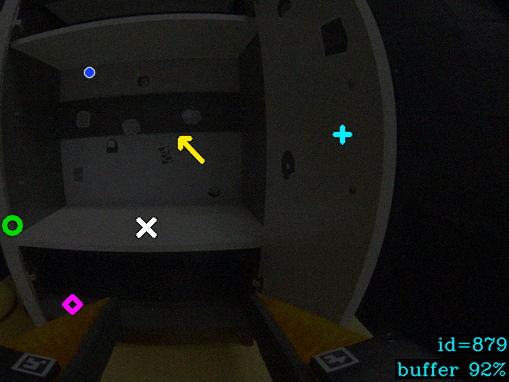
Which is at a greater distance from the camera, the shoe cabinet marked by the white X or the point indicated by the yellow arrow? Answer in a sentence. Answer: Looking at the shoe cabinet marked by the white X and the point indicated by the yellow arrow, the one further back is the point indicated by the yellow arrow.
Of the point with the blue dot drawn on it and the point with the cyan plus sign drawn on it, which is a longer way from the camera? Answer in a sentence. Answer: Ranking the point with the blue dot drawn on it and the point with the cyan plus sign drawn on it by depth, the farther comes out as the point with the blue dot drawn on it.
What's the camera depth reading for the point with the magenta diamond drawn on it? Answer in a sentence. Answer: The image puts the point with the magenta diamond drawn on it at a depth of 0.357 m.
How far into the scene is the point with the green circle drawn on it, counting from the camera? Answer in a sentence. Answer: The point with the green circle drawn on it is at a depth of 0.276 m.
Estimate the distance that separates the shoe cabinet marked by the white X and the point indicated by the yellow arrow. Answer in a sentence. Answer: The straight-line distance between the shoe cabinet marked by the white X and the point indicated by the yellow arrow is 0.246 m.
